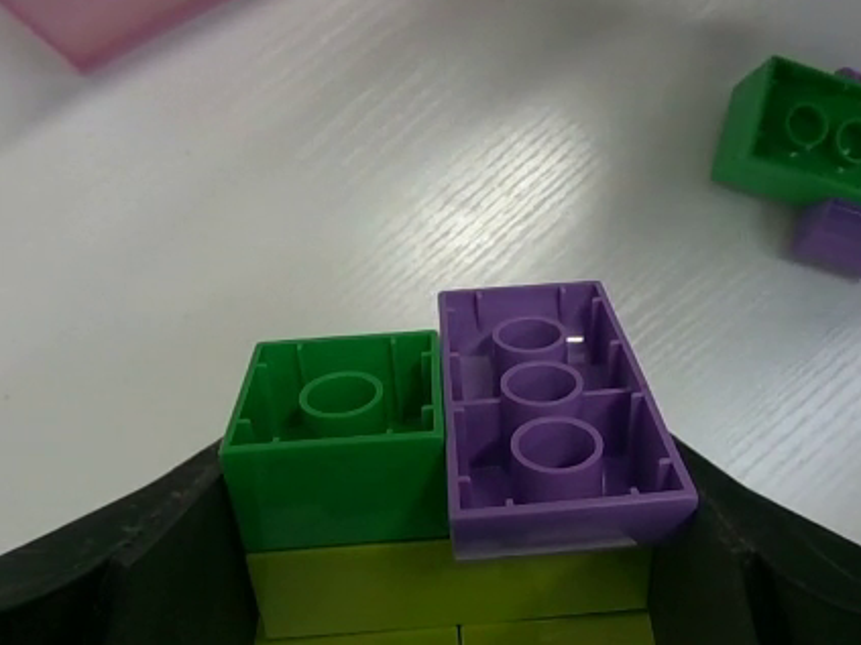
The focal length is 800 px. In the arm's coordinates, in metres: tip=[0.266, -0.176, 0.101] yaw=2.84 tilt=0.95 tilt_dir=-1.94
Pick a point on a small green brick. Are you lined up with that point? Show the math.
Small green brick: at (373, 587)
Going straight down, the gripper lands at: (456, 443)
Offset right in the image ≈ -0.014 m
Offset up in the image ≈ -0.022 m
Image right, in the arm's axes = (cos(yaw), sin(yaw)) = (cos(2.84), sin(2.84)) = (-0.955, 0.297)
Image up, in the arm's axes = (-sin(yaw), cos(yaw)) = (-0.297, -0.955)
Move = offset right * image right + offset up * image up = -0.014 * (-0.955, 0.297) + (-0.022) * (-0.297, -0.955) = (0.020, 0.017) m
New position = tip + move = (0.266, -0.176) + (0.020, 0.017) = (0.286, -0.159) m
Length of the move = sqrt(0.020^2 + 0.017^2) = 0.026 m
Lined up (within 0.02 m)? 0.026 >= 0.02, so no
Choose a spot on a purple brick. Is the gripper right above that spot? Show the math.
Purple brick: at (562, 460)
Going straight down, the gripper lands at: (456, 443)
Offset right in the image ≈ 0.015 m
Offset up in the image ≈ -0.002 m
Image right, in the arm's axes = (cos(yaw), sin(yaw)) = (cos(2.84), sin(2.84)) = (-0.955, 0.297)
Image up, in the arm's axes = (-sin(yaw), cos(yaw)) = (-0.297, -0.955)
Move = offset right * image right + offset up * image up = 0.015 * (-0.955, 0.297) + (-0.002) * (-0.297, -0.955) = (-0.014, 0.006) m
New position = tip + move = (0.266, -0.176) + (-0.014, 0.006) = (0.252, -0.170) m
Length of the move = sqrt((-0.014)^2 + 0.006^2) = 0.015 m
Lined up (within 0.02 m)? 0.015 < 0.02, so yes
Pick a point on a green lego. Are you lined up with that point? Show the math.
Green lego: at (813, 135)
Going straight down, the gripper lands at: (456, 443)
Offset right in the image ≈ 0.107 m
Offset up in the image ≈ 0.084 m
Image right, in the arm's axes = (cos(yaw), sin(yaw)) = (cos(2.84), sin(2.84)) = (-0.955, 0.297)
Image up, in the arm's axes = (-sin(yaw), cos(yaw)) = (-0.297, -0.955)
Move = offset right * image right + offset up * image up = 0.107 * (-0.955, 0.297) + 0.084 * (-0.297, -0.955) = (-0.127, -0.048) m
New position = tip + move = (0.266, -0.176) + (-0.127, -0.048) = (0.139, -0.224) m
Length of the move = sqrt((-0.127)^2 + (-0.048)^2) = 0.136 m
Lined up (within 0.02 m)? 0.136 >= 0.02, so no
